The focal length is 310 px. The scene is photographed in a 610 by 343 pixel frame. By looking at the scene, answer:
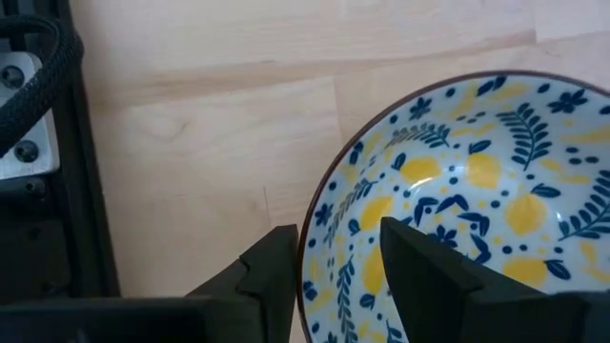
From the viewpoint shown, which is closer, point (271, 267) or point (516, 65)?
point (271, 267)

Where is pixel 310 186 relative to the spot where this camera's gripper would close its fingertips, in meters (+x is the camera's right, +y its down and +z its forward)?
(-0.009, -0.013, 0.039)

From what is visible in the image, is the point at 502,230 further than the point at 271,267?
Yes

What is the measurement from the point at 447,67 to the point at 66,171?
174 millimetres

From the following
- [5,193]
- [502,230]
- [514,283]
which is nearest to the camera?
[514,283]

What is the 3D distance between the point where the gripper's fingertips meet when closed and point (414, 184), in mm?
49

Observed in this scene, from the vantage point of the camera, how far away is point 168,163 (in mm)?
150

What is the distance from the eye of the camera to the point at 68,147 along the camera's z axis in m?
0.136

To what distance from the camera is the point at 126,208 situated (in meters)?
0.153

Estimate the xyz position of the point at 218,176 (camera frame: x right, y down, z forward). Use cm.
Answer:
(-4.3, 0.1, 15.0)

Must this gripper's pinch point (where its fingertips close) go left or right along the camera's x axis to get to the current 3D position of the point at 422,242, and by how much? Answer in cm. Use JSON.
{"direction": "right", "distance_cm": 2.1}

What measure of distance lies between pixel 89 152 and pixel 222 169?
6.3 cm

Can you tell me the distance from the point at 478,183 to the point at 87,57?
194mm

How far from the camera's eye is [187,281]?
154 millimetres

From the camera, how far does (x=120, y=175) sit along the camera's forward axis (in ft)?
0.498

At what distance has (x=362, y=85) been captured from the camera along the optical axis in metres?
0.144

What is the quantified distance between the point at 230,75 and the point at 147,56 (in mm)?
41

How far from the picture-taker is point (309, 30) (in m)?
0.143

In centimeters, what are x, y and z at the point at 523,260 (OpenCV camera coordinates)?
(9.5, 3.8, 13.5)

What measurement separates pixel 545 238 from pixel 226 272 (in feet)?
0.453

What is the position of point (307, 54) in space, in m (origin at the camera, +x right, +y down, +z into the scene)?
(0.000, -0.056, 0.144)

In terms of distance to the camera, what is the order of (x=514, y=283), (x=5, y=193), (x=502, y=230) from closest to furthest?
(x=514, y=283)
(x=5, y=193)
(x=502, y=230)

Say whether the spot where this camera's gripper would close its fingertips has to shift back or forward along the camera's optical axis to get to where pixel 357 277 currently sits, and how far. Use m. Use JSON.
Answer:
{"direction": "forward", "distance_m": 0.021}

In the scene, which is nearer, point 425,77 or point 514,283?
point 514,283

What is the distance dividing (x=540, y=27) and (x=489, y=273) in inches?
5.24

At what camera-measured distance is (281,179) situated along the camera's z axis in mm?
148

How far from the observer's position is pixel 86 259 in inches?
4.84
